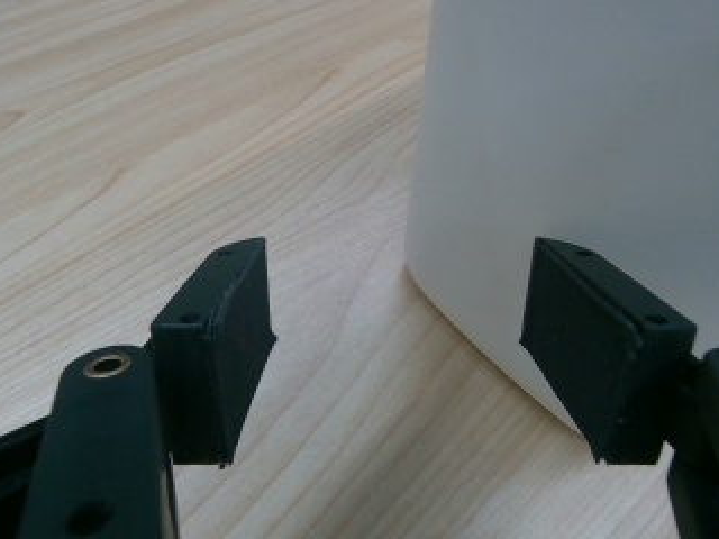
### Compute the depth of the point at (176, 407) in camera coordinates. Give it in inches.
3 inches or so.

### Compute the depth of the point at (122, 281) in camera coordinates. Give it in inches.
7 inches or so.

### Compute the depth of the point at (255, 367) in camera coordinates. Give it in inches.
4 inches or so.

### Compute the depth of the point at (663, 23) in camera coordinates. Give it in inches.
3 inches or so.

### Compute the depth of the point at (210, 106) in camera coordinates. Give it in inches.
9 inches or so.

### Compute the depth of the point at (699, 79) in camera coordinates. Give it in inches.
3 inches or so.

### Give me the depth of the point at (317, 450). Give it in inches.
It's about 6 inches away.

